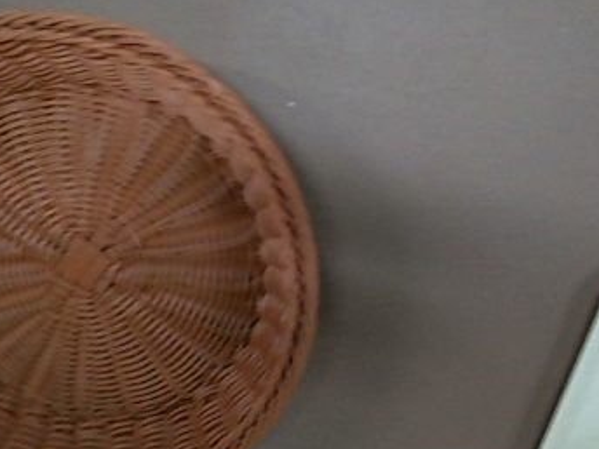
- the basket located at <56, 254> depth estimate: 43.0 cm.
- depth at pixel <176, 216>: 41.8 cm.
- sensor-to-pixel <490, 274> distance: 42.5 cm.
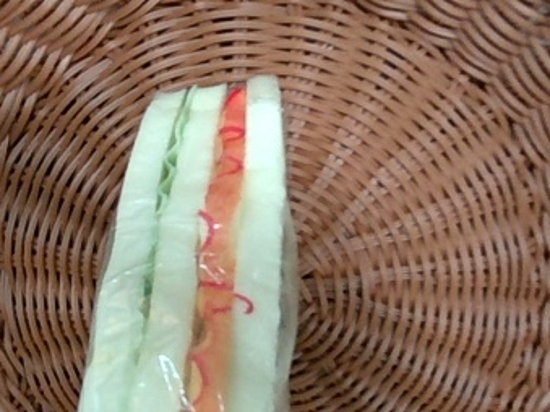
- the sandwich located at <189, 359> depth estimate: 15.2 cm.
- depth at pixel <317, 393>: 24.9 cm.
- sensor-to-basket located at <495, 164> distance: 23.5 cm.
